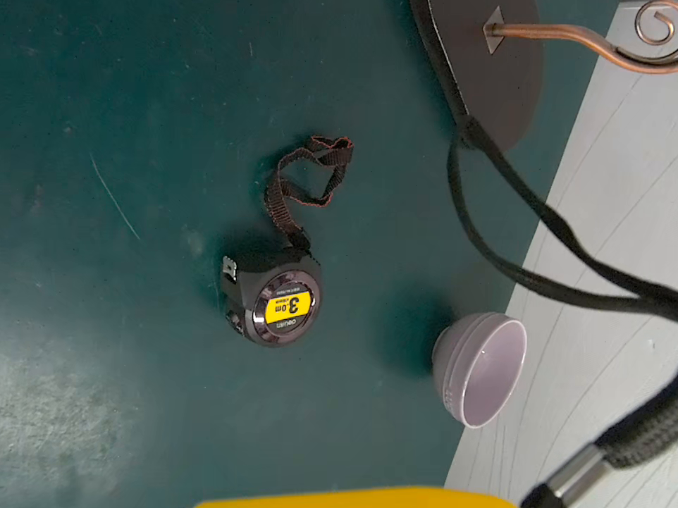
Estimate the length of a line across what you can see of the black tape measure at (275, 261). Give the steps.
True size ~ 12.3 cm
Opposite edges: (259, 344), (299, 148)
Size in pixels = sqrt((299 - 259)**2 + (344 - 148)**2) = 200 px
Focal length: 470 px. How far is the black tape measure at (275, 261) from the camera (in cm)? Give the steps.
Distance from the camera = focal length * true size / size in pixels = 470 * 12.3 / 200 = 28.9 cm
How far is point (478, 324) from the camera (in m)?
0.47
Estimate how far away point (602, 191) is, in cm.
58.1
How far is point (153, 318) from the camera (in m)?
0.28
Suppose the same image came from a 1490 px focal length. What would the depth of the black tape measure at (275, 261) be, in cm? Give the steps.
Distance from the camera = focal length * true size / size in pixels = 1490 * 12.3 / 200 = 91.6 cm
